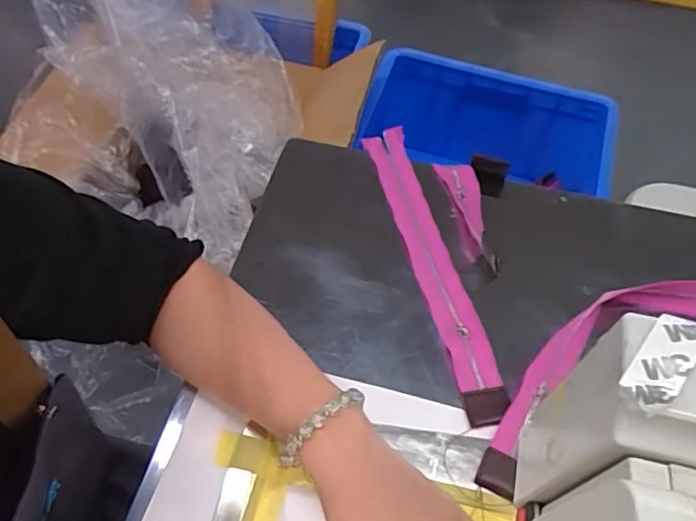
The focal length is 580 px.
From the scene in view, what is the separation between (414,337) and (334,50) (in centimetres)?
69.2

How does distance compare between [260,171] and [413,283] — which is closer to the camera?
[413,283]

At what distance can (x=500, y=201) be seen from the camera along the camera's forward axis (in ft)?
1.868

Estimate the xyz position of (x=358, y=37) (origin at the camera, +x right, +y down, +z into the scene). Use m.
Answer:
(0.017, -0.370, 0.964)

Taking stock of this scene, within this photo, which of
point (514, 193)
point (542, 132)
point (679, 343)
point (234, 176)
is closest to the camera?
point (679, 343)

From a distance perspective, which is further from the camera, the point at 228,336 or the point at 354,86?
the point at 354,86

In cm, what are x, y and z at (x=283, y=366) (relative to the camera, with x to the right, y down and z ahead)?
(-4.3, 7.1, 38.7)

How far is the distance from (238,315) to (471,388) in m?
0.180

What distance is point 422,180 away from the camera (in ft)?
1.831

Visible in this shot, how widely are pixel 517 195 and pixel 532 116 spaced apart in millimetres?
418

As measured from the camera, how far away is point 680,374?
179 millimetres

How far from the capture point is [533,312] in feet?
1.537

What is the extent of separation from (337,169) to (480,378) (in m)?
0.240

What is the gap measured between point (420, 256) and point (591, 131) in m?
0.538

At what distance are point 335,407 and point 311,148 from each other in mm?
295

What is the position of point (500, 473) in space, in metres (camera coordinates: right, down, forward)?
(0.105, 0.147, 0.400)

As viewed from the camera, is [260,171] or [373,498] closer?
[373,498]

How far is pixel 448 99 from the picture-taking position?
96.0 cm

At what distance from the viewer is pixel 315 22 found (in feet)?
3.235

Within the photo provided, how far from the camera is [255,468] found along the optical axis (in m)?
0.402

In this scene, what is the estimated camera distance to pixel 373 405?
42.7cm

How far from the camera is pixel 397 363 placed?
446 millimetres

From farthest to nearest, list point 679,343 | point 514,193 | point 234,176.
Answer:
point 234,176 > point 514,193 > point 679,343
